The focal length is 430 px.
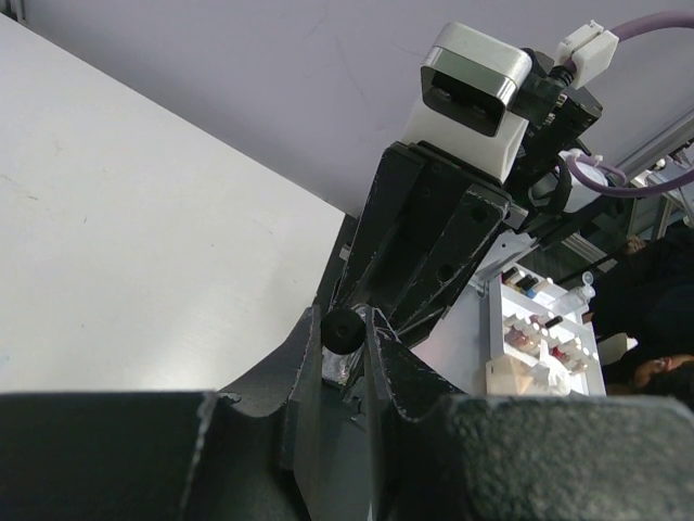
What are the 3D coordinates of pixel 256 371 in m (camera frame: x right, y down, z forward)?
(-0.020, 0.022, 0.090)

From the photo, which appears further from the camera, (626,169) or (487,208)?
(626,169)

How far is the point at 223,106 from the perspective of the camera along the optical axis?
2.589 feet

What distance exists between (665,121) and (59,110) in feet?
3.025

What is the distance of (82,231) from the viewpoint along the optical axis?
575 mm

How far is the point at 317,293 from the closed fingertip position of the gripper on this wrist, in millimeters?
564

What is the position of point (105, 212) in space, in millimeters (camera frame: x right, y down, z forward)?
(-349, -79, 604)

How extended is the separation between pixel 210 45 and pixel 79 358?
0.534 meters

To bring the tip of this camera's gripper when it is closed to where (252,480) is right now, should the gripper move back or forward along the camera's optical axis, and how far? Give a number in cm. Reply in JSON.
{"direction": "back", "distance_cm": 10.0}

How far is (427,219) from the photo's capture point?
0.237 meters

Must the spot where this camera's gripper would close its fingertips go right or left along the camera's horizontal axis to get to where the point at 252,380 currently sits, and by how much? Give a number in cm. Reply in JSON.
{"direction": "left", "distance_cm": 1.8}

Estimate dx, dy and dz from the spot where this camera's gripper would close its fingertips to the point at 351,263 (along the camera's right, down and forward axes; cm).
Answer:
(0.3, -1.9, 8.2)

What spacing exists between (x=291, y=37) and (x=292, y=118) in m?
0.141

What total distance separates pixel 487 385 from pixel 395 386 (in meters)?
0.763

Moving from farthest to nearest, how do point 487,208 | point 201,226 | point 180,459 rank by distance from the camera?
point 201,226, point 487,208, point 180,459

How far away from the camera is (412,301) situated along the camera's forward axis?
0.728 feet

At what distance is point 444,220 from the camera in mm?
233

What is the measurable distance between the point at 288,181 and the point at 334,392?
0.408 m

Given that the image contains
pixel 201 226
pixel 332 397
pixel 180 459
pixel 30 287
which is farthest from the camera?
pixel 201 226

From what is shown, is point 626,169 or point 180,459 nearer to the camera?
point 180,459

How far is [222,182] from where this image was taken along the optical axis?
736 millimetres

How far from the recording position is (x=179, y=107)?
2.660ft

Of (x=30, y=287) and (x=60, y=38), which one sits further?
(x=60, y=38)

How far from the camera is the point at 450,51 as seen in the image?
185 mm

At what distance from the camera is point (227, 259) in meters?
0.660

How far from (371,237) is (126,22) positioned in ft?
2.423

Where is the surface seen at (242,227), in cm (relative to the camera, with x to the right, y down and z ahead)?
(-17.8, -6.6, 70.7)
